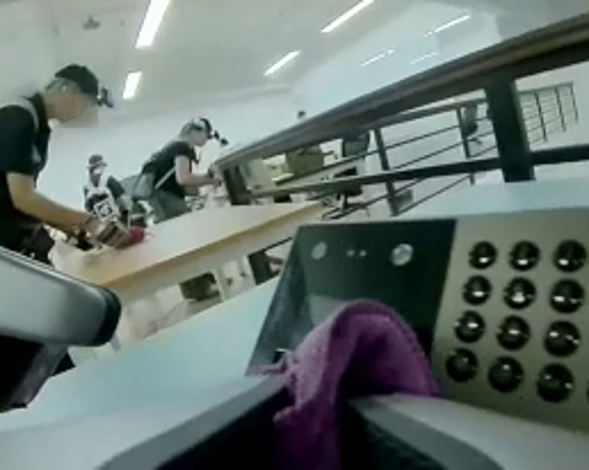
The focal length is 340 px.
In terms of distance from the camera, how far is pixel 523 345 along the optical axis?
0.085 m

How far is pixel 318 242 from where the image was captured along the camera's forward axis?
0.165 m

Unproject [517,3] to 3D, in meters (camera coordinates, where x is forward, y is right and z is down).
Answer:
(3.450, 2.940, -3.009)

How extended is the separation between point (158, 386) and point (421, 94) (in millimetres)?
761

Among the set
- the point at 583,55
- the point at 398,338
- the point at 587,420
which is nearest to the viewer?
the point at 587,420

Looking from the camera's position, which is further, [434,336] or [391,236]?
[391,236]

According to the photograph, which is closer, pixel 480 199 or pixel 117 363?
pixel 117 363

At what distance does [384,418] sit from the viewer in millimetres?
82

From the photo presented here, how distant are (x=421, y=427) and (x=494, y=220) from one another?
0.069 m

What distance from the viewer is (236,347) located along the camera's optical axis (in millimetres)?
304

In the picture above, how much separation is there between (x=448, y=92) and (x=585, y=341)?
0.737 metres

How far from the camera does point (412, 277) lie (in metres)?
0.121

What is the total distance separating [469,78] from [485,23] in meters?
4.865

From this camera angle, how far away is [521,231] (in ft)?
0.315

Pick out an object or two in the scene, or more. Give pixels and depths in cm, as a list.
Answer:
- cloth (339,363): 9.7 cm

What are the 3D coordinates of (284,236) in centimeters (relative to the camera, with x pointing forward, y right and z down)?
(100.5, -3.0, 0.4)

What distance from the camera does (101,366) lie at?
0.331 meters

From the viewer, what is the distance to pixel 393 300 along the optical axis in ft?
0.404
